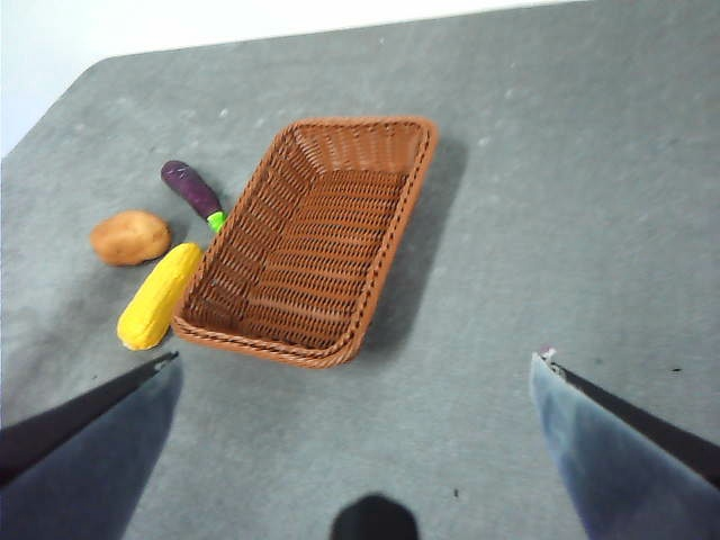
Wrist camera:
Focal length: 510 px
Estimate the distance between the camera and the basket at [315, 235]. Use a full sentence.
By my estimate, the basket at [315, 235] is 54.5 centimetres from the camera.

Please identify which of the surface at [200, 325] and the surface at [348, 458] is nearest the camera. Use a full sentence.
Depth-wise, of the surface at [200, 325] and the surface at [348, 458], the nearer is the surface at [348, 458].

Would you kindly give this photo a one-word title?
Basket

If you measured from the camera, would the surface at [452, 297] or the eggplant at [191, 190] be closer? Use a full sentence.
Checking the surface at [452, 297] against the eggplant at [191, 190], the one with less depth is the surface at [452, 297].

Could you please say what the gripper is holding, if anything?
Nothing; it's empty

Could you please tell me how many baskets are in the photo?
Just one basket

